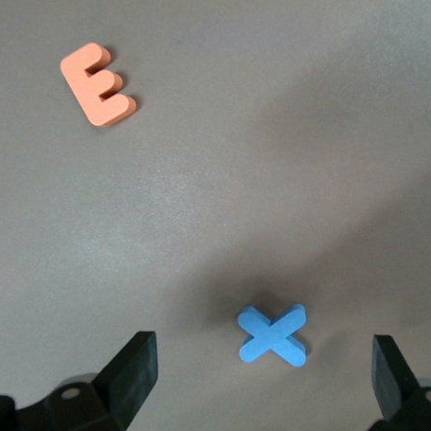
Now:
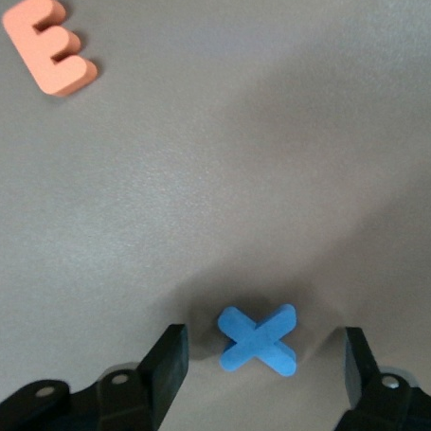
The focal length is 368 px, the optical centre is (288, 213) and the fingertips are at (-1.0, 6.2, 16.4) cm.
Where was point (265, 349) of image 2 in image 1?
[279, 343]
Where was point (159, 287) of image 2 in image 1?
[187, 289]
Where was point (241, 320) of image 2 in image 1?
[257, 318]
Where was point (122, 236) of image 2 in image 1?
[156, 245]
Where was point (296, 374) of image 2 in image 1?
[305, 365]
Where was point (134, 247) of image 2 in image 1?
[166, 254]
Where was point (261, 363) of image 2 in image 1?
[275, 355]
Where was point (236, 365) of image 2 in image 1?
[253, 356]
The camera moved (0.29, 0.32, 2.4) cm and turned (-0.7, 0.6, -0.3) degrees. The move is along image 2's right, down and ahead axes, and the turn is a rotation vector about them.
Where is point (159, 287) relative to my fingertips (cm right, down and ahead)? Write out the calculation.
Same point in image 1: (187, 289)
Lens distortion: small
With the camera's turn undone = (187, 289) rotated by (0.7, -0.6, 0.3) degrees = (183, 284)
Disparity in x = 183 - 159 = 24 px
Pixels from centre = 183 - 288 = -105 px
Depth = (focal length × move right - pixels from centre × move ahead) / disparity = (368 × 0.29 - (-105) × 2.4) / 24 = (106.72 - (-252)) / 24 = 358.72 / 24 = 14.9 cm
Right of the camera = (x - centre x) × depth / focal length = (159 - 288) × 14.9 / 368 = -5.2 cm
Down from the camera = (y - centre y) × depth / focal length = (287 - 213) × 14.9 / 368 = 3.0 cm
From the fingertips = (right, down, depth) - fingertips = (-5.2, 3.0, 14.9) - (-1.0, 6.2, 16.4) = (-4.2, -3.2, -1.5) cm
If I closed now, would that point be between the fingertips? no
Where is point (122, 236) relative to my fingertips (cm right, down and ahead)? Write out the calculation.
Same point in image 1: (156, 245)
Lens distortion: small
With the camera's turn undone = (156, 245) rotated by (0.7, -0.6, 0.3) degrees = (152, 240)
Disparity in x = 152 - 122 = 30 px
Pixels from centre = 152 - 288 = -136 px
Depth = (focal length × move right - pixels from centre × move ahead) / disparity = (368 × 0.29 - (-136) × 2.4) / 30 = (106.72 - (-326.4)) / 30 = 433.12 / 30 = 14.4 cm
Right of the camera = (x - centre x) × depth / focal length = (122 - 288) × 14.4 / 368 = -6.5 cm
Down from the camera = (y - centre y) × depth / focal length = (236 - 213) × 14.4 / 368 = 0.9 cm
From the fingertips = (right, down, depth) - fingertips = (-6.5, 0.9, 14.4) - (-1.0, 6.2, 16.4) = (-5.5, -5.3, -2.0) cm
If I closed now, would that point be between the fingertips? no
